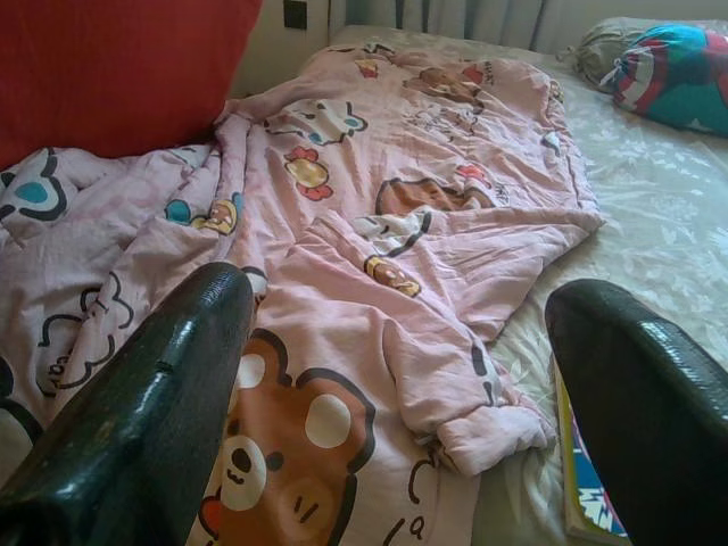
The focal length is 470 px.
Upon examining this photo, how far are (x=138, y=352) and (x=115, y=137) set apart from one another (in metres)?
0.604

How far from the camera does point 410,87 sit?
1008mm

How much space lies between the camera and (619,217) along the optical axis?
74.2 centimetres

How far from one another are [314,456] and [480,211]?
1.375 ft

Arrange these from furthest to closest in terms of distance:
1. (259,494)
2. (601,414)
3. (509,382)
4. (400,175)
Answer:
1. (400,175)
2. (509,382)
3. (259,494)
4. (601,414)

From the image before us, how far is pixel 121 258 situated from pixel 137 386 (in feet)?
1.422

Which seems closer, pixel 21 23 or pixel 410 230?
pixel 21 23

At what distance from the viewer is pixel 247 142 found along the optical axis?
739 mm

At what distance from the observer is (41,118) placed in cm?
44.6

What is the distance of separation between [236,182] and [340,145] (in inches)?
9.49

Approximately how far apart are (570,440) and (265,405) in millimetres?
277

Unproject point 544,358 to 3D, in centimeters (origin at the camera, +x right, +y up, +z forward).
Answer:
(19.9, -9.5, 50.1)

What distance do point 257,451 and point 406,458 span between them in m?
0.117

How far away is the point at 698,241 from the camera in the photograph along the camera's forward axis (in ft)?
2.350

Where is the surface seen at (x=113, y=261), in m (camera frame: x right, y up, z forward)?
(-0.242, 0.011, 0.443)

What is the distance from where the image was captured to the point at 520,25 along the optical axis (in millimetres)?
1345

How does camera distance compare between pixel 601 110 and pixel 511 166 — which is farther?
pixel 601 110

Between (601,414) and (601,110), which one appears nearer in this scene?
(601,414)

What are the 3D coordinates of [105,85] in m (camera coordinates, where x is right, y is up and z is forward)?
(-0.281, 0.204, 0.496)

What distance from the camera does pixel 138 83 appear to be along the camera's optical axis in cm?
54.7

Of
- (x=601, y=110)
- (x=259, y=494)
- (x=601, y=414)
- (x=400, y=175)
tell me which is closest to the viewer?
(x=601, y=414)

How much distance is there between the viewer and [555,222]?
2.087ft

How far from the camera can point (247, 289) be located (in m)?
0.102
